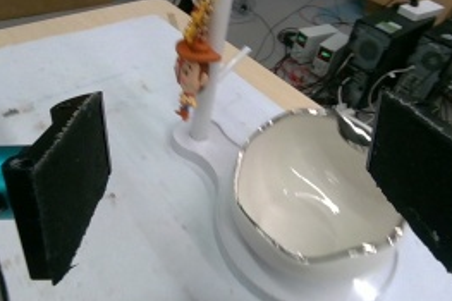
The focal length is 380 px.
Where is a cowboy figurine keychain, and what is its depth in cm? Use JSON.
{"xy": [195, 54], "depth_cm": 30.9}
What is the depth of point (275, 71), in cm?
180.5
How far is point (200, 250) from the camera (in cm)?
32.1
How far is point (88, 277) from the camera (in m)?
0.291
